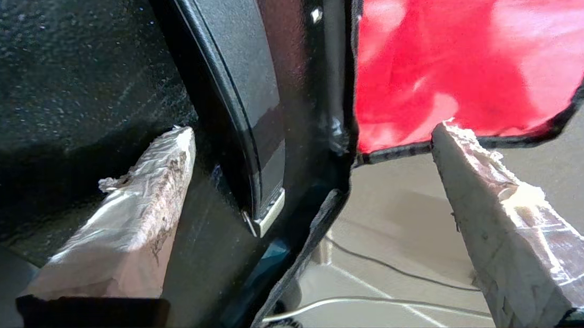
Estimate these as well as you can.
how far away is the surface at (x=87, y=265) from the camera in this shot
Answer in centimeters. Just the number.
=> 6.7
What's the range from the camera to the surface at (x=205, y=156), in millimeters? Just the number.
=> 145
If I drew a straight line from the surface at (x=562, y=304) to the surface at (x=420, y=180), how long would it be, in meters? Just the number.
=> 0.394
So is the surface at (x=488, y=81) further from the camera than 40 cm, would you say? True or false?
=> False
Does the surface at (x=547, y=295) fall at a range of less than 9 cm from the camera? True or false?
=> True
